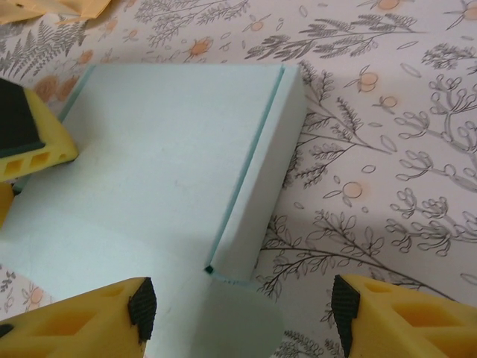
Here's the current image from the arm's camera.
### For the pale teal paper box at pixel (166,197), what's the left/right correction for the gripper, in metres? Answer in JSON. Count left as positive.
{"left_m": 0.035}

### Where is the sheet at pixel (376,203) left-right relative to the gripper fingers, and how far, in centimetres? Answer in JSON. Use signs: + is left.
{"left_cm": -6.5}

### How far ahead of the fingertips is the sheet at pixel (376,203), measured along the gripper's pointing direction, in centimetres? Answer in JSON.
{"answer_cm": 5.1}

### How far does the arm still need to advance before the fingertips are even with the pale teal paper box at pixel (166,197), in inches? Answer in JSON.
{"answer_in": 1.9}

